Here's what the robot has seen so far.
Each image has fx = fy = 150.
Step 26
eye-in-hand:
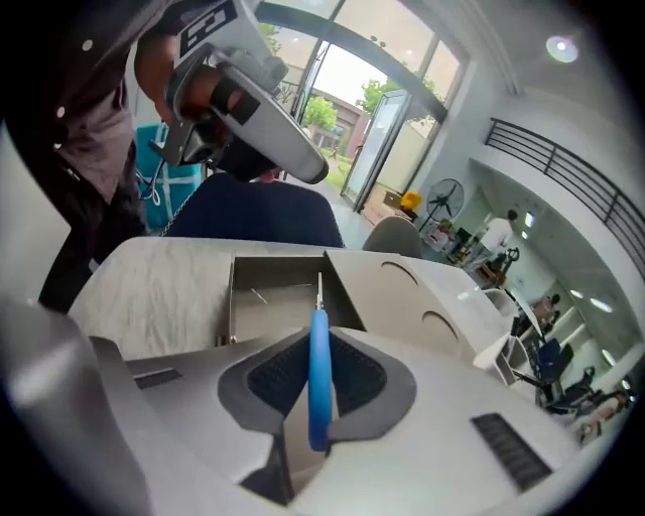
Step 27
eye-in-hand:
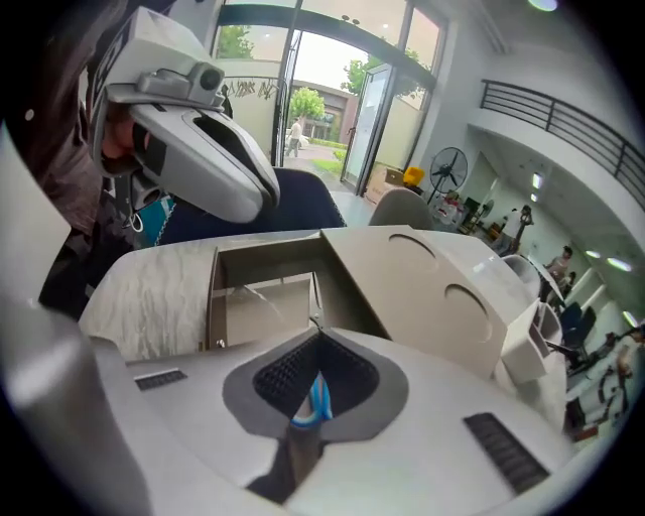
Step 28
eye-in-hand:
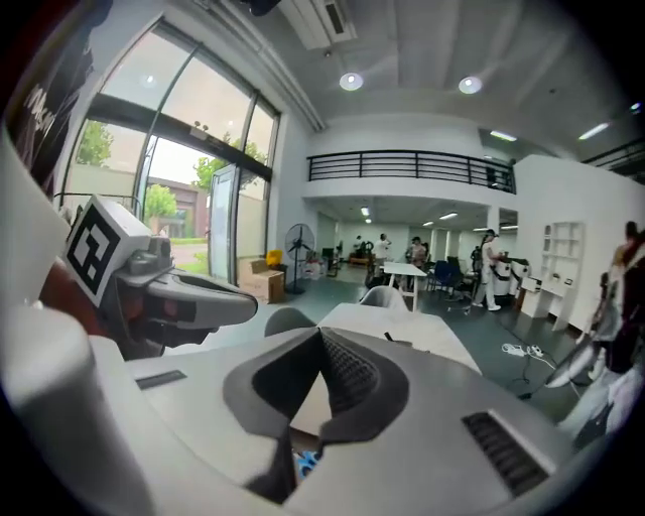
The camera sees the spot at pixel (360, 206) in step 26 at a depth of 2.74 m.
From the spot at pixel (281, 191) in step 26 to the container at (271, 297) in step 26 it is 0.21 m.
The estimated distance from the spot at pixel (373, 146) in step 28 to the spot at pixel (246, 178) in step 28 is 3.27 m.
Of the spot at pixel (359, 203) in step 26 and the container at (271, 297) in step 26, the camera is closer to the container at (271, 297) in step 26.
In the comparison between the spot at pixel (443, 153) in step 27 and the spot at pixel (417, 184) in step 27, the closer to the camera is the spot at pixel (443, 153) in step 27.
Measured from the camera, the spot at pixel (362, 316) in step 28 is 0.74 m away.
